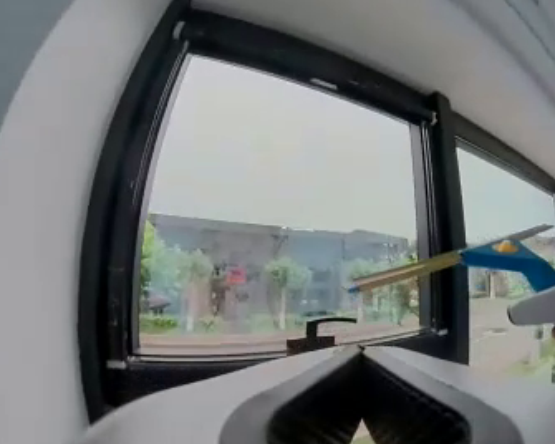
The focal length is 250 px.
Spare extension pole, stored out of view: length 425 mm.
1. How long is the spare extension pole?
425 mm
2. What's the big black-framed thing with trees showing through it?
A window.
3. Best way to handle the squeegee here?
Hold it by the handle, not the blade.
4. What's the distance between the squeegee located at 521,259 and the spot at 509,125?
~112.7 centimetres
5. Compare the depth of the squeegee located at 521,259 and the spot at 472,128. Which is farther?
the spot at 472,128
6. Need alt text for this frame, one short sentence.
A wrist camera view of a black-framed window with a blue-handled squeegee at the right.
